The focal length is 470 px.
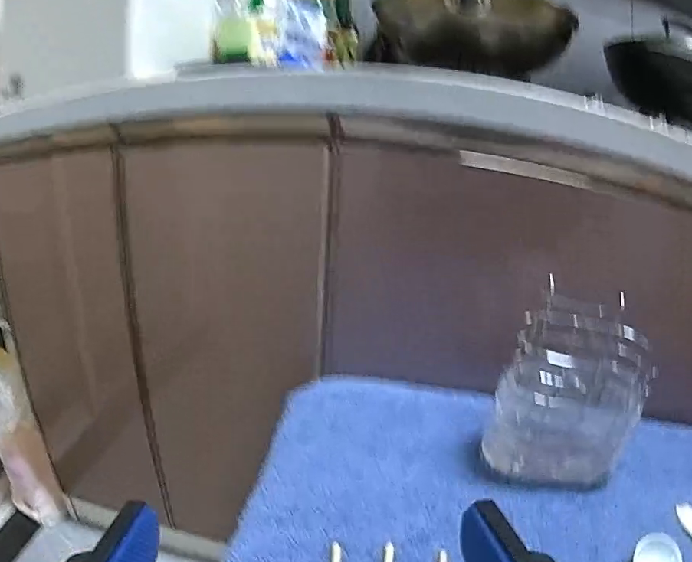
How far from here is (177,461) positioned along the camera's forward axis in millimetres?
638

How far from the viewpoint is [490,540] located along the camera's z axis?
0.09 meters

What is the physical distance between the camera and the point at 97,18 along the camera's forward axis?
445 mm

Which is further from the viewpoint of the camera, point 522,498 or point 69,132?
point 69,132

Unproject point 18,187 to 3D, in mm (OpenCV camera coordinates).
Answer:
(-441, -154, 530)

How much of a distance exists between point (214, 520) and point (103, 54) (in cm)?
70.4

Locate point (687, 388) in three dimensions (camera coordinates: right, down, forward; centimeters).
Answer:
(43.2, 10.8, 46.7)

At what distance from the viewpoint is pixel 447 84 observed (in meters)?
0.41

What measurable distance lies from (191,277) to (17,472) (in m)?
0.61

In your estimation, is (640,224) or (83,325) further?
(83,325)

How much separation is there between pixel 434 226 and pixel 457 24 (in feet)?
1.07

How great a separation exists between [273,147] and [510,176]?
0.24 m

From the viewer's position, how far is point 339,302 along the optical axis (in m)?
0.51

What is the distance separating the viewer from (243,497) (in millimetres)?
637

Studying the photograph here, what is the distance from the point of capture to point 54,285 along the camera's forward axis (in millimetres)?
571

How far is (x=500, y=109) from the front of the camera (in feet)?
1.36

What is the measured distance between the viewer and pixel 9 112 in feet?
1.60

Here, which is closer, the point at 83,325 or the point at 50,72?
the point at 50,72

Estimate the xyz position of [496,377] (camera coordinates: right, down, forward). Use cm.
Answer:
(17.4, 10.5, 51.0)

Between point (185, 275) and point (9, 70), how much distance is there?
1.321 ft

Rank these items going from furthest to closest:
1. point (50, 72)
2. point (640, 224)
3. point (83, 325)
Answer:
point (83, 325)
point (50, 72)
point (640, 224)

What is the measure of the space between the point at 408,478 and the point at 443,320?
18.4 cm

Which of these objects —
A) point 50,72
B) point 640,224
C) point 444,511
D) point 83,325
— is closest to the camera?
point 444,511
